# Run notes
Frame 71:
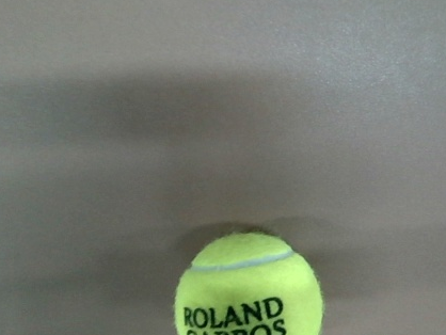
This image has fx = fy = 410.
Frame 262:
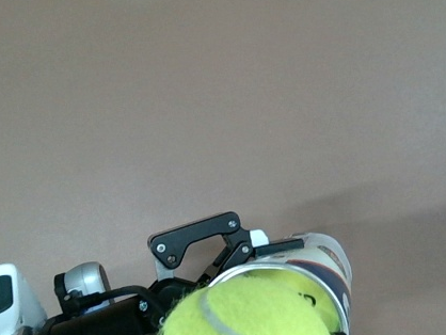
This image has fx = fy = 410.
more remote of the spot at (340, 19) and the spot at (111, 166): The spot at (111, 166)
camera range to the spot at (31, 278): 48 centimeters
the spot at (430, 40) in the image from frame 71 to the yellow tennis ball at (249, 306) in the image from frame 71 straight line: 15 centimeters
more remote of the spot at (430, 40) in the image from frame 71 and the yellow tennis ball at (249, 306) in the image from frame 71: The spot at (430, 40) in the image from frame 71
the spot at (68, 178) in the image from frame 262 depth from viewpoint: 47 centimeters
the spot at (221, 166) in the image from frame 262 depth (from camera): 42 centimeters
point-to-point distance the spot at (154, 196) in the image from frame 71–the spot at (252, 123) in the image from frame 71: 6 centimeters
